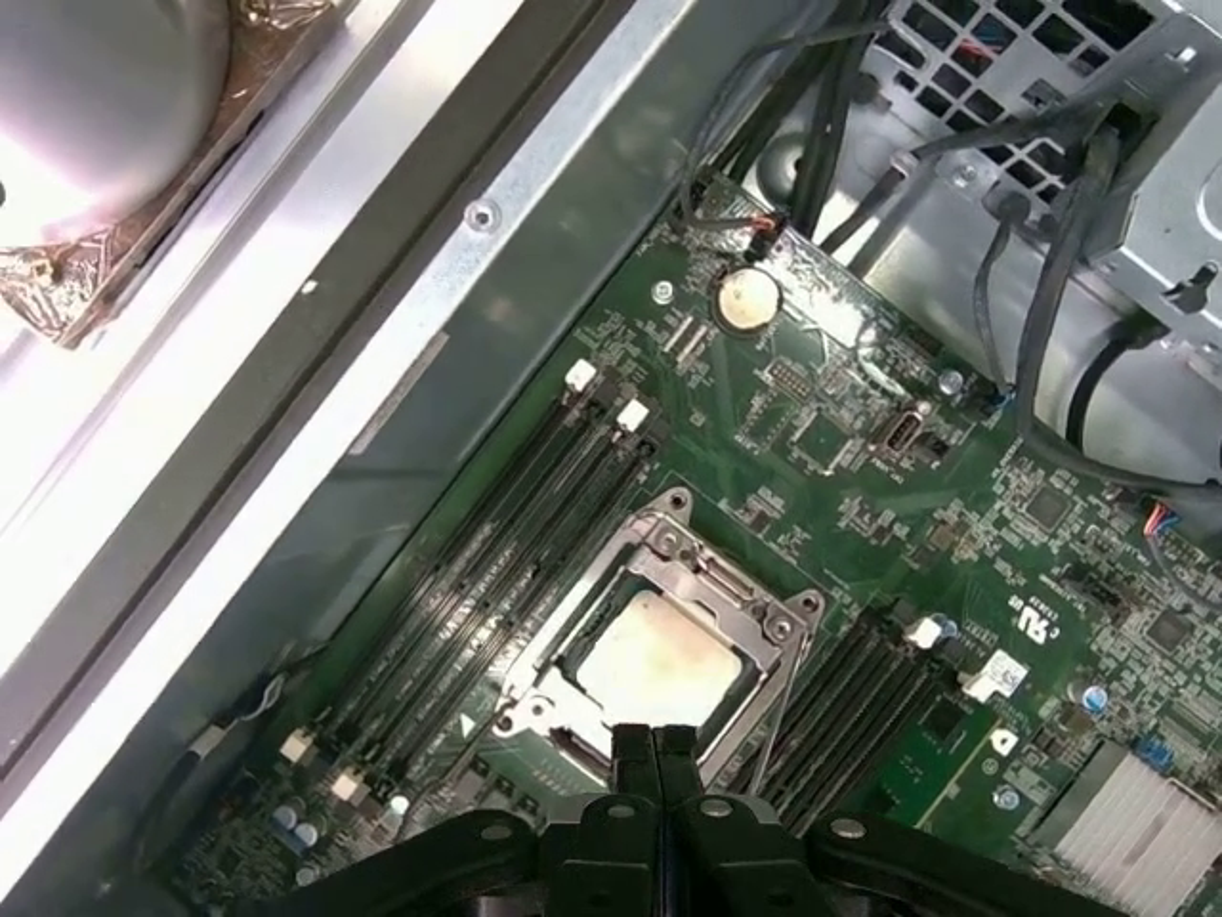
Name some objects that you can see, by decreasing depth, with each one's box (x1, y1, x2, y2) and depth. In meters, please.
- black cable: [972, 193, 1031, 394]; 0.265 m
- black cable: [790, 0, 890, 237]; 0.259 m
- green motherboard: [166, 222, 1222, 909]; 0.252 m
- round metallic object: [938, 369, 966, 397]; 0.252 m
- round metallic object: [993, 785, 1022, 812]; 0.251 m
- black RAM slot: [353, 424, 611, 737]; 0.251 m
- black RAM slot: [378, 430, 613, 741]; 0.251 m
- black RAM slot: [397, 453, 647, 770]; 0.249 m
- black RAM slot: [731, 615, 949, 831]; 0.248 m
- round metallic object: [712, 267, 783, 334]; 0.247 m
- round metallic object: [0, 0, 231, 248]; 0.241 m
- black cable: [821, 99, 1100, 254]; 0.236 m
- black cable: [678, 21, 888, 231]; 0.234 m
- black cable: [1016, 128, 1222, 497]; 0.184 m
- round metallic object: [699, 799, 733, 818]; 0.114 m
- round metallic object: [831, 818, 867, 841]; 0.108 m
- round metallic object: [464, 199, 500, 233]; 0.104 m

